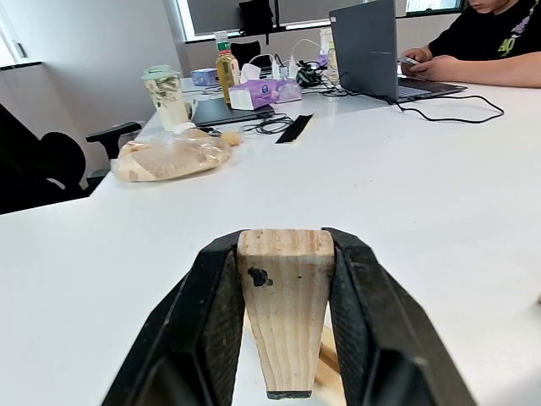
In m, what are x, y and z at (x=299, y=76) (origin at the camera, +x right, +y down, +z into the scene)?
(0.079, -0.571, 1.027)

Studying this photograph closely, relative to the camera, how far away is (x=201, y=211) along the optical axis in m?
0.36

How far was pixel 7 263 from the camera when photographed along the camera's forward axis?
303 millimetres

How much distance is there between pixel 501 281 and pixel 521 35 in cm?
102.3

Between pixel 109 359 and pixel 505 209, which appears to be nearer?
pixel 109 359

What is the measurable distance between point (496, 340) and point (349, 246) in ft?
0.60

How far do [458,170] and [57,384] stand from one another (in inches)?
19.90

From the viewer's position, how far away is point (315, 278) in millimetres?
82

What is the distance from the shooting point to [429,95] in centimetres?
72.3

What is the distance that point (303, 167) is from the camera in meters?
0.44

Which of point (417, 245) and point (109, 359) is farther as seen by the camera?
point (417, 245)

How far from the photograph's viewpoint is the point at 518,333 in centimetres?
18.0

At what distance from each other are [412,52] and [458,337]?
3.644ft

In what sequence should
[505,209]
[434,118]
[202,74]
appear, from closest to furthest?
[505,209]
[434,118]
[202,74]

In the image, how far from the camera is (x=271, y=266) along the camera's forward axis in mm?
80

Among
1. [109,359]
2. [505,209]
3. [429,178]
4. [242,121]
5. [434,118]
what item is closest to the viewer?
[109,359]

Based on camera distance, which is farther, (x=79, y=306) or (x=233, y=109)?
(x=233, y=109)

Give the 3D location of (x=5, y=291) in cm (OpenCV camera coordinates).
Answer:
(-28.7, 7.5, 26.4)

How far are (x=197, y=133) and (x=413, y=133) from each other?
438 millimetres

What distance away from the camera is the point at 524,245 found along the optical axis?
0.25 metres

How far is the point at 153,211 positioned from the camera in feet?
1.21

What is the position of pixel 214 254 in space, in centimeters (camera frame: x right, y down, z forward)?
(-1.9, 1.0, 7.4)

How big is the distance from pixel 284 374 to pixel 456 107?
0.75 metres
